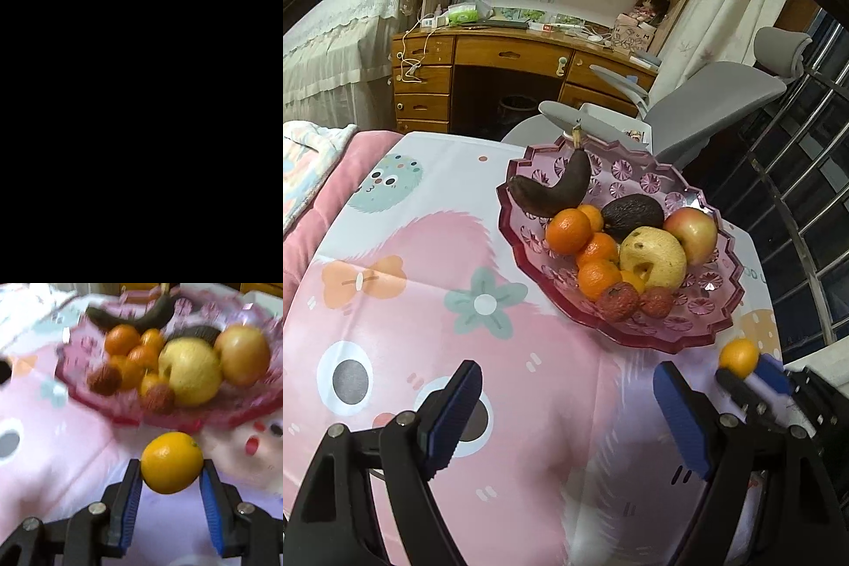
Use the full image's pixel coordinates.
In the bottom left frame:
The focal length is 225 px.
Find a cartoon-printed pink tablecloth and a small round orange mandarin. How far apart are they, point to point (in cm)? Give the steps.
Cartoon-printed pink tablecloth: pixel (52, 478), depth ≈ 19.5 cm
Small round orange mandarin: pixel (171, 462), depth ≈ 10.6 cm
Gap across the image ≈ 12.7 cm
Depth gap = 19.5 - 10.6 = 8.9 cm
Total distance = √(gap across the image² + depth gap²) = √(12.7² + 8.9²) = 15.5 cm
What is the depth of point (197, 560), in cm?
15.0
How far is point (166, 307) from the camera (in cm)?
30.7
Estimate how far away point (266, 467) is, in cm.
20.4
